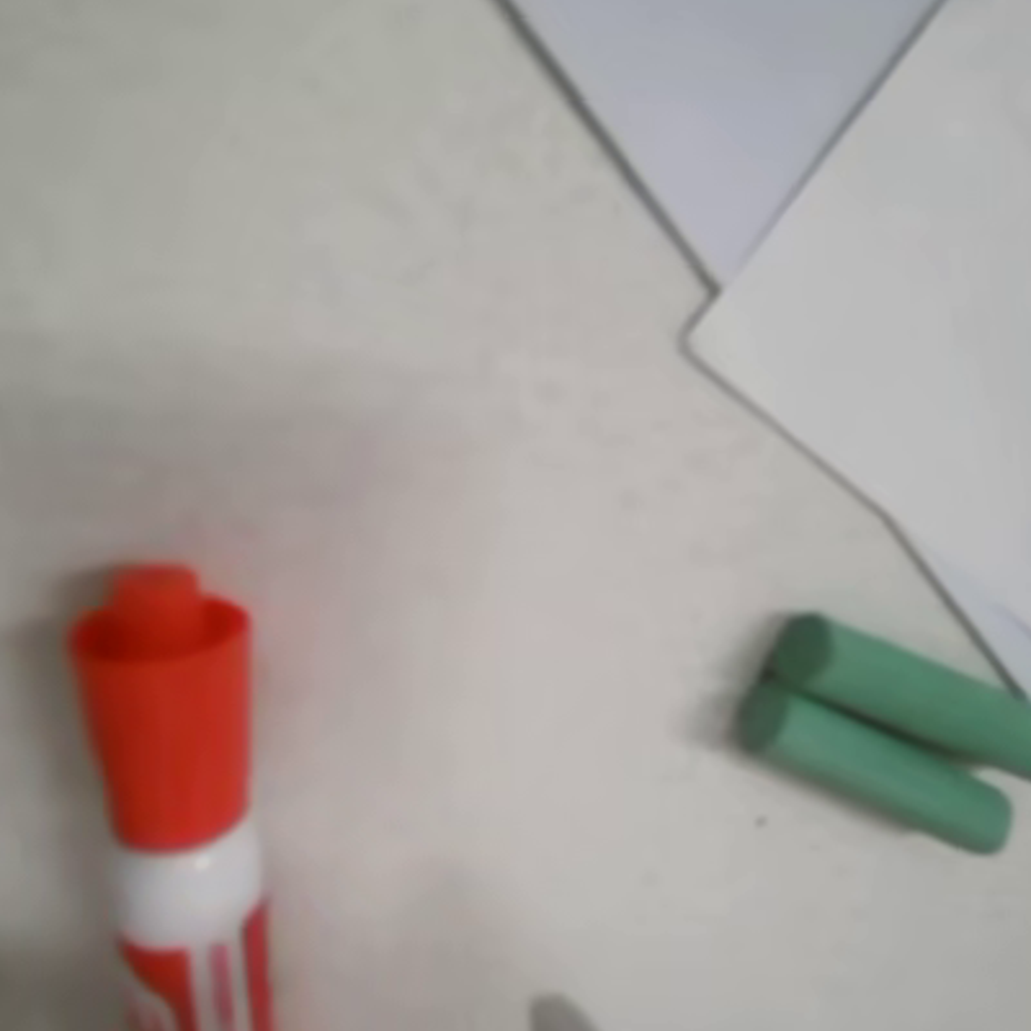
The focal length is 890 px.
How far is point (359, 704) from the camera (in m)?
0.12
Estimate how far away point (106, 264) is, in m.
0.10
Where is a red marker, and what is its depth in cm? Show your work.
Pixel: (210, 921)
Opposite edges: (117, 876), (261, 866)
Size in pixels = sqrt((261 - 117)^2 + (876 - 866)^2) = 144 px
True size: about 1.7 cm
Distance = focal length * true size / size in pixels = 890 * 1.7 / 144 = 10.5 cm
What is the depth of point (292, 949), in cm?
13.4
